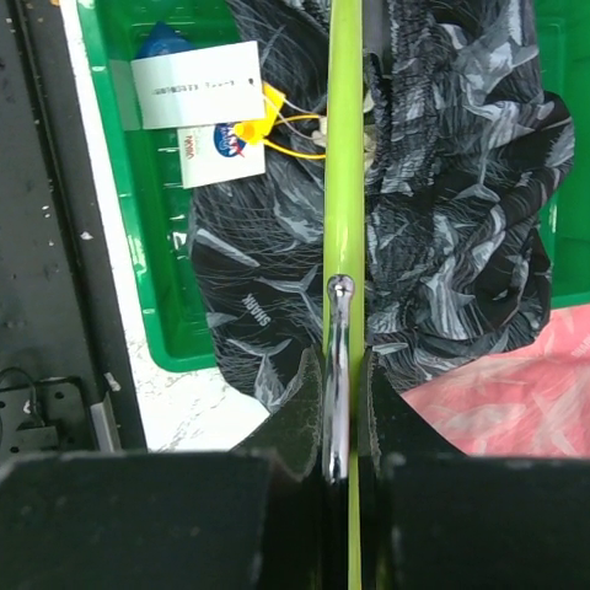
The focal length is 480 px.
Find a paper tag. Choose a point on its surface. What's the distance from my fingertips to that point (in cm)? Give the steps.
Where the fingertips would meet: at (349, 363), depth ≈ 14.9 cm
Paper tag: at (203, 86), depth ≈ 30.9 cm
Ahead = object depth - fingertip depth = 30.9 - 14.9 = 16.0 cm
Right of the fingertips ≈ -9.7 cm
Down from the fingertips ≈ -15.6 cm
Distance = √(ahead² + right² + down²) = √(16.0² + (-9.7)² + (-15.6)²) = 24.4 cm
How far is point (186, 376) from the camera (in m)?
0.402
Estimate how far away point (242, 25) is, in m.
0.284
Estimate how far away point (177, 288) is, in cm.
37.5
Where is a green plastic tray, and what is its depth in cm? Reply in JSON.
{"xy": [585, 36], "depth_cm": 37.8}
